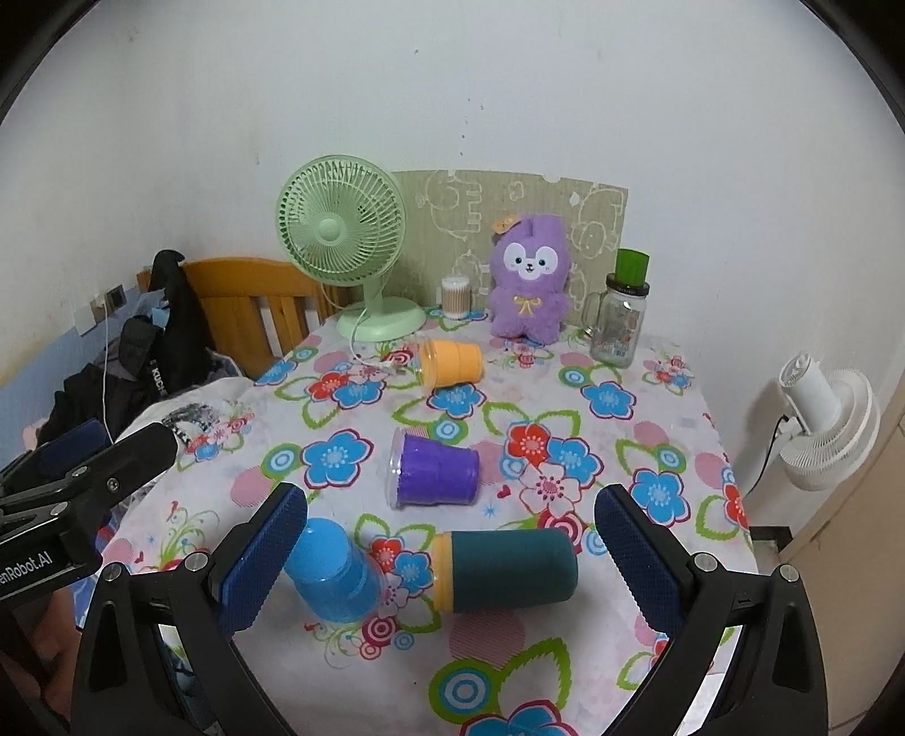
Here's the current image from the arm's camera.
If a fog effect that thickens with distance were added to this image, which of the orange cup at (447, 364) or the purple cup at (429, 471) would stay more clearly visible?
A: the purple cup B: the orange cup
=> A
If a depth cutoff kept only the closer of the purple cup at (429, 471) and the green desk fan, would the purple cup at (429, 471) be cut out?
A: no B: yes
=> A
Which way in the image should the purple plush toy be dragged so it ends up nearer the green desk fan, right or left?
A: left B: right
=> A
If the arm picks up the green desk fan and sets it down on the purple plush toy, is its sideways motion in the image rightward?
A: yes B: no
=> A
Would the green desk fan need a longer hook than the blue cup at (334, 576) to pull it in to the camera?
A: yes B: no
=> A
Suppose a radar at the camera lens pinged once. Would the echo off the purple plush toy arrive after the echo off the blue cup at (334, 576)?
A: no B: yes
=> B
